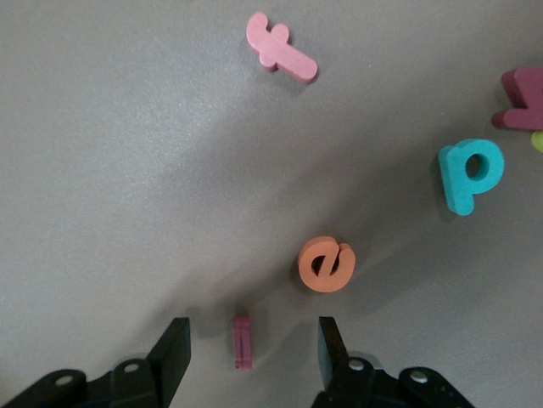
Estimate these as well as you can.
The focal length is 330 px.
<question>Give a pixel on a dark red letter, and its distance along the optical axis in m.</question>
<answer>[522, 97], 0.14 m</answer>
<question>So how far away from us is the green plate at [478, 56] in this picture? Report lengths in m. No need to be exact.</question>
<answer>Not visible.</answer>
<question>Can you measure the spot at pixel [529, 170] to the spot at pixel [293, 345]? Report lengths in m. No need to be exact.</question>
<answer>0.14</answer>
